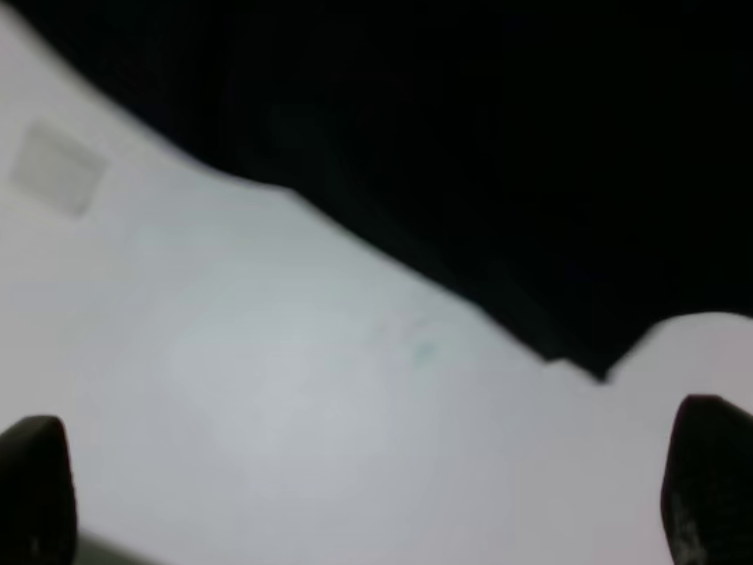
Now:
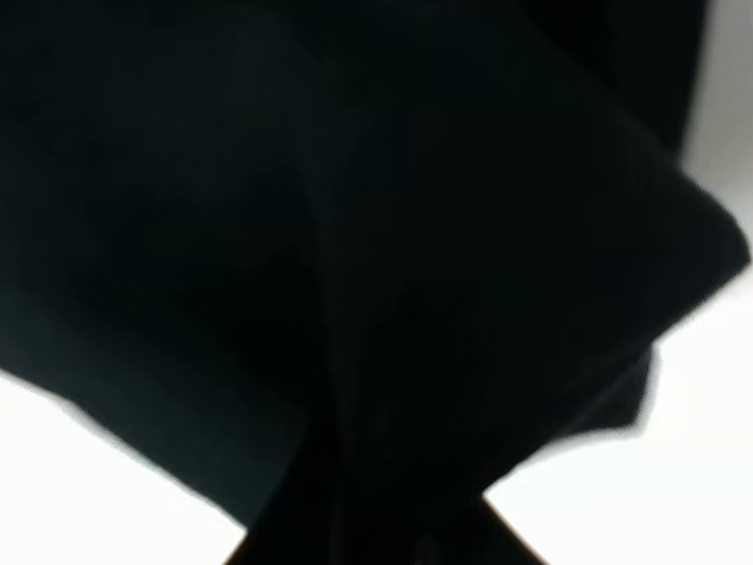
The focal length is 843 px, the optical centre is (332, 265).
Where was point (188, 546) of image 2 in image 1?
[338, 351]
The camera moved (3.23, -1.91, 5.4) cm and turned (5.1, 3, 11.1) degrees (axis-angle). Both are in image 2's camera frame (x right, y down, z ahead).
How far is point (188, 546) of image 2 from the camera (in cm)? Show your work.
Match in image 1: (338, 351)
Lens distortion: small
Without the rotation = (338, 351) rotated by (-5.1, -3, -11.1) degrees = (318, 429)
Shift in x = 318 − 188 = 130 px
Pixels from centre = 318 − 332 = -14 px
Depth = (focal length × move right − pixels from centre × move ahead) ÷ shift = (843 × 3.23 − (-14) × 5.4) ÷ 130 = (2722.89 − (-75.6)) ÷ 130 = 2798.49 ÷ 130 = 21.5 cm
